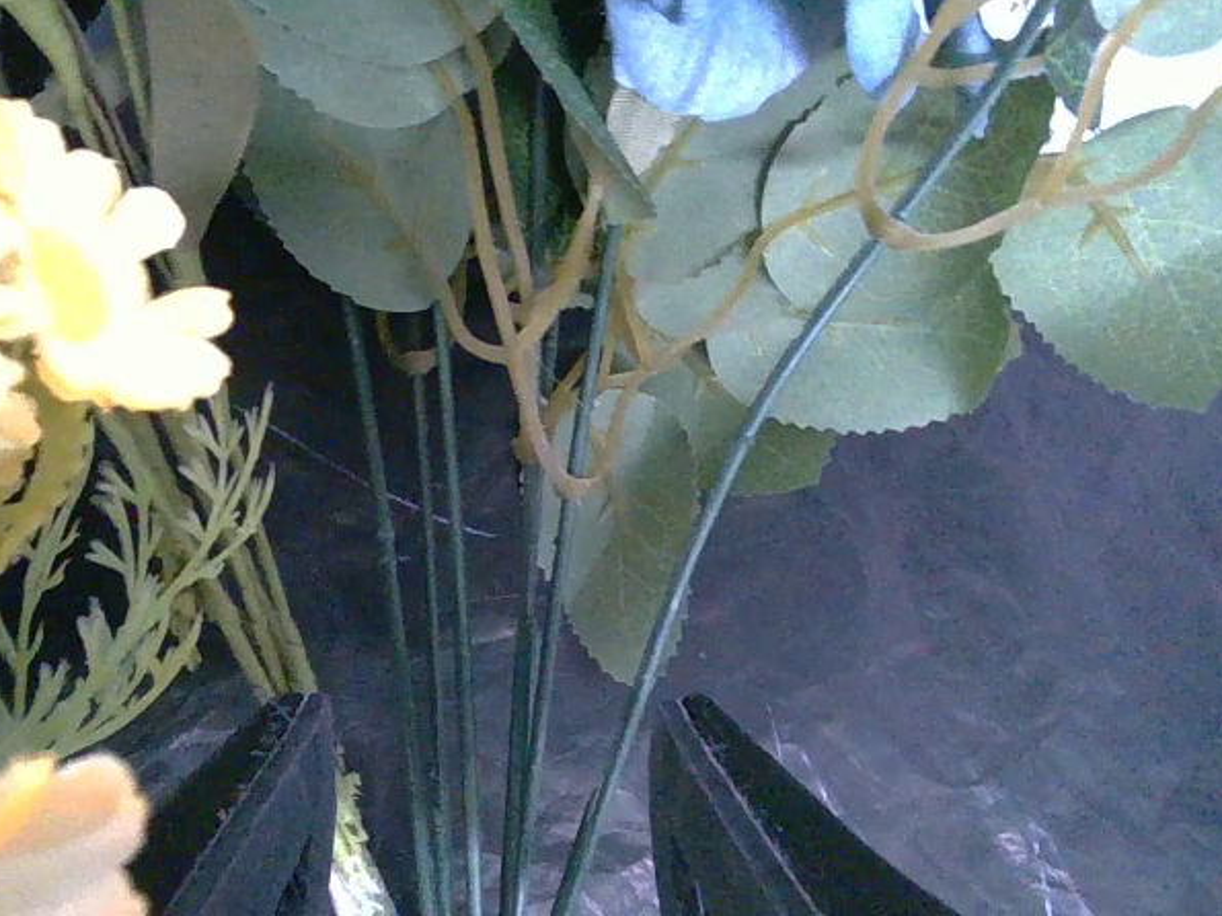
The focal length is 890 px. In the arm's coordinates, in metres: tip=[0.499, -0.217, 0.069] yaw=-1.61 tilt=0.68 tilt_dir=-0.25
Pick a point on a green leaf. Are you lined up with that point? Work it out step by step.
Green leaf: pixel (1138, 274)
Spot straight below the gripper: (443, 701)
Offset right in the picture ≈ 0.086 m
Offset up in the picture ≈ 0.056 m
Picture right, in the arm's axes = (cos(yaw), sin(yaw)) = (cos(-1.61), sin(-1.61)) = (-0.039, -0.999)
Picture up, in the arm's axes = (-sin(yaw), cos(yaw)) = (0.999, -0.039)
Move = offset right × picture right + offset up × picture up = 0.086 × (-0.039, -0.999) + 0.056 × (0.999, -0.039) = (0.053, -0.088) m
Target = tip + move = (0.499, -0.217) + (0.053, -0.088) = (0.552, -0.305) m
Distance to move = √(0.053² + (-0.088)²) = 0.103 m
Lined up (within 0.02 m)? 0.103 ≥ 0.02, so no
